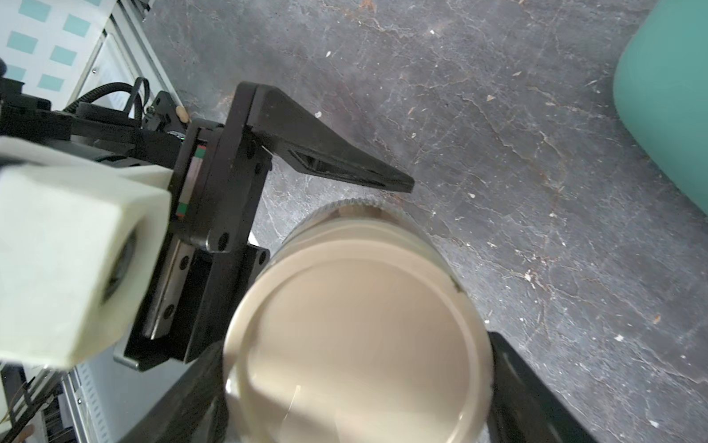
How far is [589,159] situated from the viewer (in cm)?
21.7

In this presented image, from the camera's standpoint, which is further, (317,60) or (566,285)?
(317,60)

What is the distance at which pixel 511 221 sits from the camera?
0.794 ft

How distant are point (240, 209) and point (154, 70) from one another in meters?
0.432

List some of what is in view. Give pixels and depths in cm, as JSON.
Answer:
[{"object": "beige lid", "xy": [357, 353], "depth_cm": 9.2}]

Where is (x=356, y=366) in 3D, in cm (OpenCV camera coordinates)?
(0.0, 4.0, 9.2)

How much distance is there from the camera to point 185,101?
404 mm

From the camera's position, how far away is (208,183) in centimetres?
12.6

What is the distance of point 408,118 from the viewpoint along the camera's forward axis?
27.1 cm

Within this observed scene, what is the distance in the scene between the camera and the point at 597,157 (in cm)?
21.5

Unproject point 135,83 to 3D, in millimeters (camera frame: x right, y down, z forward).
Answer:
(-288, -169, 372)

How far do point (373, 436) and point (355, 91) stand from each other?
268 mm

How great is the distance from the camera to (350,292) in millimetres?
90

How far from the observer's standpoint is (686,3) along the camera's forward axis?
117mm

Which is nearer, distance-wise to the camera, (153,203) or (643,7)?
(153,203)

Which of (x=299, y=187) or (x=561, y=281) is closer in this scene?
(x=561, y=281)

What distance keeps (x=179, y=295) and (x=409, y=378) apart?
0.107m

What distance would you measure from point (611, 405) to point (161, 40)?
0.630 m
